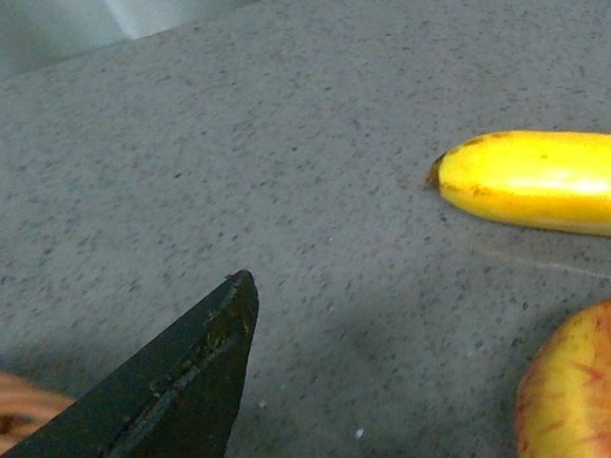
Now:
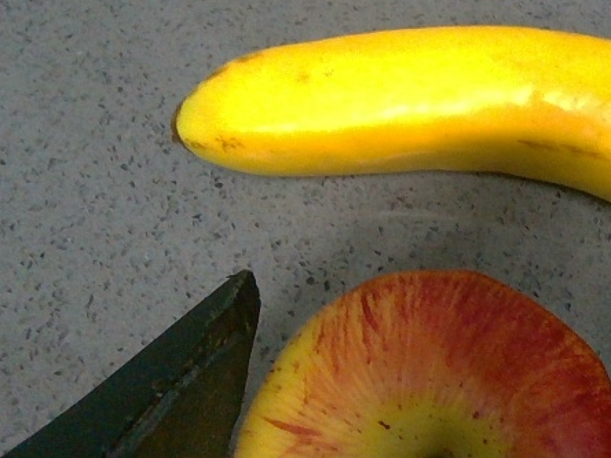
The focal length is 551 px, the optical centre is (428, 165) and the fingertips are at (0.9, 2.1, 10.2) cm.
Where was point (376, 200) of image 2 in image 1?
[562, 250]
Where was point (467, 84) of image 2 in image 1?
out of view
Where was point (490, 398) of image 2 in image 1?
out of view
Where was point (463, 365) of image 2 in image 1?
out of view
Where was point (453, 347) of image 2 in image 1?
out of view
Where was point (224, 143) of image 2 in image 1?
[477, 191]
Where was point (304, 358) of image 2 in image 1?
[591, 332]
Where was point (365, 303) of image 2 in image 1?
out of view
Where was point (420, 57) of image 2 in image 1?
out of view
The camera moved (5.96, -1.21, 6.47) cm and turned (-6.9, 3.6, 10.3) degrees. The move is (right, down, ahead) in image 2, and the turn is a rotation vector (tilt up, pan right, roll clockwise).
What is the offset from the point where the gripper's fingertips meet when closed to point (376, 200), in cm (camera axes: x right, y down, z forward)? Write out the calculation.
In image 1: (562, 250)
Lens distortion: small
Corrected for the turn = (562, 250) rotated by (6.9, -3.6, -10.3) degrees = (532, 161)
Shift in x = 532 - 376 = 156 px
Pixels from centre = 532 - 428 = 104 px
Depth = (focal length · move right - pixels from centre · move ahead) / shift = (551 · 5.96 - 104 · 6.47) / 156 = (3283.96 - 672.88) / 156 = 2611.08 / 156 = 16.7 cm
Right of the camera = (x - centre x) · depth / focal length = (376 - 428) · 16.7 / 551 = -1.6 cm
Down from the camera = (y - centre y) · depth / focal length = (200 - 165) · 16.7 / 551 = 1.1 cm
Offset = (right, down, depth) - fingertips = (-1.6, 1.1, 16.7) - (0.9, 2.1, 10.2) = (-2.5, -1.0, 6.5) cm
Between the fingers? no
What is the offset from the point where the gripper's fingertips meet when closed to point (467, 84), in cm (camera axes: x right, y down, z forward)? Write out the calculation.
In image 1: out of view, so can't triangulate
Estimated depth ≈ 14.1 cm
Right of the camera = (x - centre x) · depth / focal length = (467 - 428) · 14.1 / 551 = 1.0 cm
Down from the camera = (y - centre y) · depth / focal length = (84 - 165) · 14.1 / 551 = -2.1 cm
Offset = (right, down, depth) - fingertips = (1.0, -2.1, 14.1) - (0.9, 2.1, 10.2) = (0.1, -4.2, 3.9) cm
Between the fingers? no
